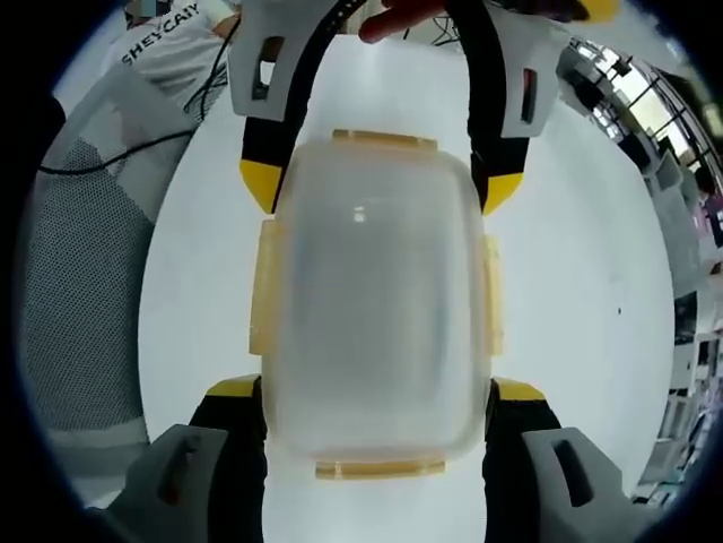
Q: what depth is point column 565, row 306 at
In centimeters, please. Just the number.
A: 19
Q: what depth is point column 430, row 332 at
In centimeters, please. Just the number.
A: 12
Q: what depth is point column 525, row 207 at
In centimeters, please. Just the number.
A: 21
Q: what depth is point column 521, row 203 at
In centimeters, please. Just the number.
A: 21
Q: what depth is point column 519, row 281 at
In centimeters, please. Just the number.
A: 19
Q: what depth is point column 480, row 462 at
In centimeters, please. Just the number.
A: 15
